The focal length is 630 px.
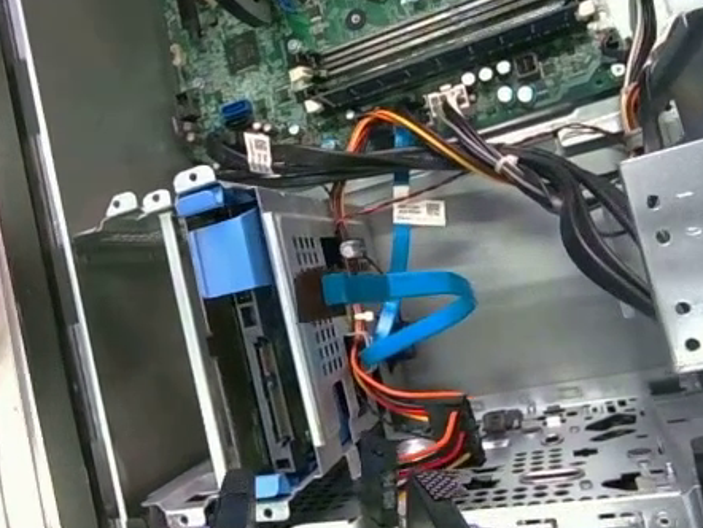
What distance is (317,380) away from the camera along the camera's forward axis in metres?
0.246

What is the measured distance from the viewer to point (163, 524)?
0.239 metres

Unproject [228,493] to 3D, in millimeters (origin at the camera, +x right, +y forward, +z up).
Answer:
(-27, 137, -51)

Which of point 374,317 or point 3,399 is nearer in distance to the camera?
point 374,317

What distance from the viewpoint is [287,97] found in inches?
14.77

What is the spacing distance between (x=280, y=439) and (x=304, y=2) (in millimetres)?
260

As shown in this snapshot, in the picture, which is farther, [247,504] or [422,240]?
[422,240]

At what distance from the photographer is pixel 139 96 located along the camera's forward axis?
341 mm

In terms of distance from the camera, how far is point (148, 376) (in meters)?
0.300

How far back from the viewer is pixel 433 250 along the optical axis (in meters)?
0.373

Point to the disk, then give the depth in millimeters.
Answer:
(242, 344), 236 millimeters

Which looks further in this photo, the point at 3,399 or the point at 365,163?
the point at 3,399

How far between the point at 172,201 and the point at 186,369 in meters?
0.126

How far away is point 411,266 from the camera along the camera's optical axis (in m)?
0.377

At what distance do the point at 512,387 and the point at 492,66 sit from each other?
0.175 metres

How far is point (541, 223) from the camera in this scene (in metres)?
0.355

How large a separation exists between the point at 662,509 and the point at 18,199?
244 millimetres

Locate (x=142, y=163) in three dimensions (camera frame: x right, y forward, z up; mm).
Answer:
(-112, 329, 54)
